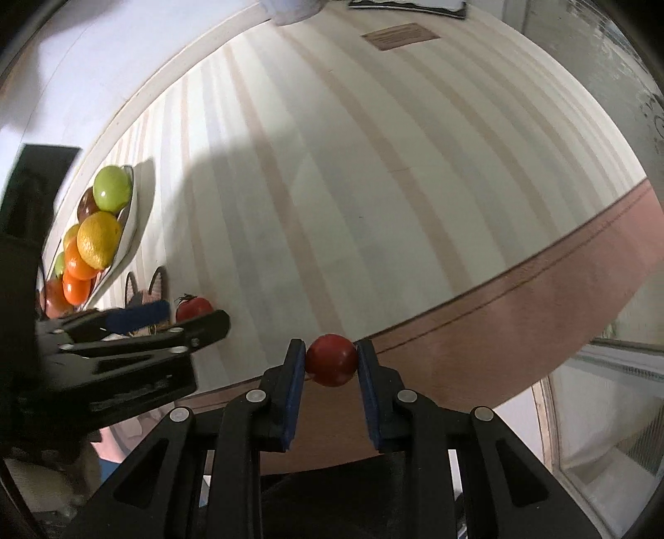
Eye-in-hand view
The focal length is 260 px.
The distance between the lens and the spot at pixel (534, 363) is 12 centimetres.
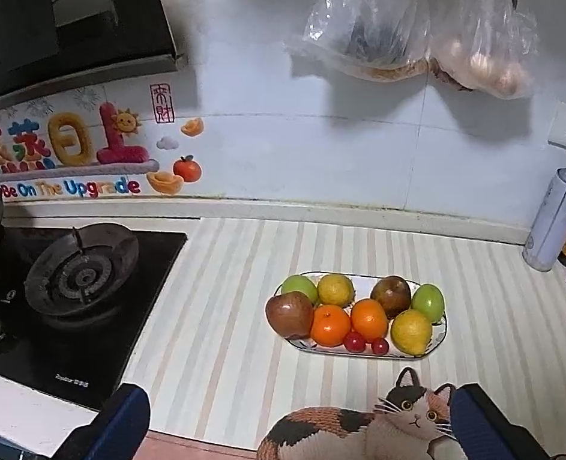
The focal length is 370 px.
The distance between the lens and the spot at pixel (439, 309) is 51 centimetres.
